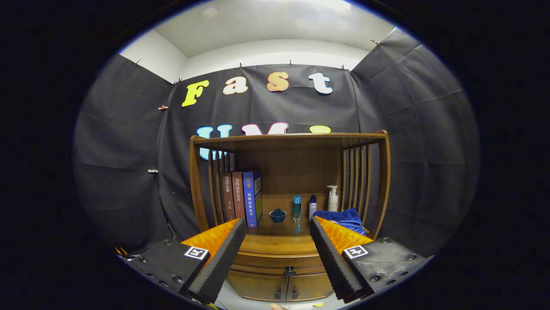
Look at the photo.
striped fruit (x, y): no striped fruit in this image
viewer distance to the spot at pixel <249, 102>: 41.7 inches
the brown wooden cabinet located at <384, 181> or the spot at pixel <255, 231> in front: the brown wooden cabinet located at <384, 181>
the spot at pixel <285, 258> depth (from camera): 12.2 inches
